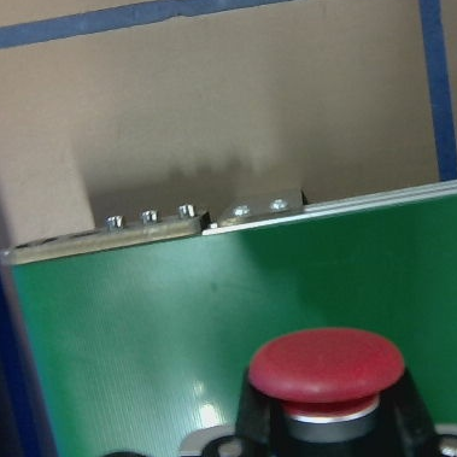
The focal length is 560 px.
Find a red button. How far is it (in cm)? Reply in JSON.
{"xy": [329, 364], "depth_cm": 14.0}
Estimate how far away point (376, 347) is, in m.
0.148
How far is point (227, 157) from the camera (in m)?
0.278
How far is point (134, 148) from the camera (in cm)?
27.8
